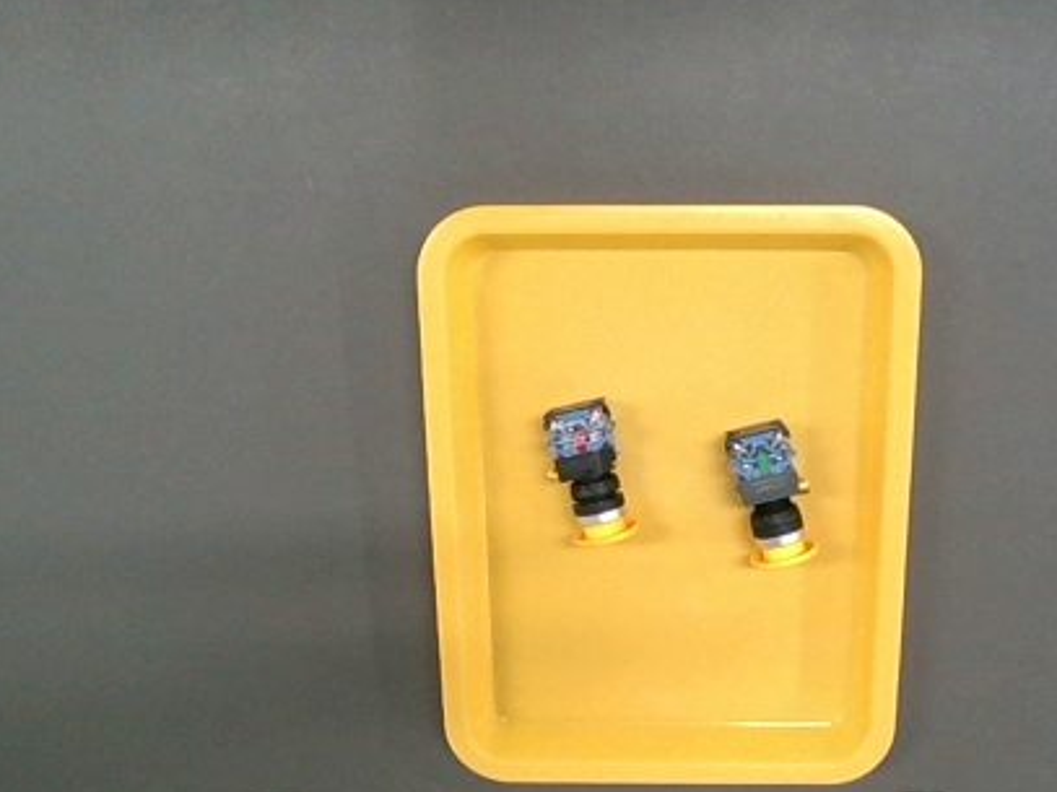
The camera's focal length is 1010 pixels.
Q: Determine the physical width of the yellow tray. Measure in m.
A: Approx. 0.262 meters.
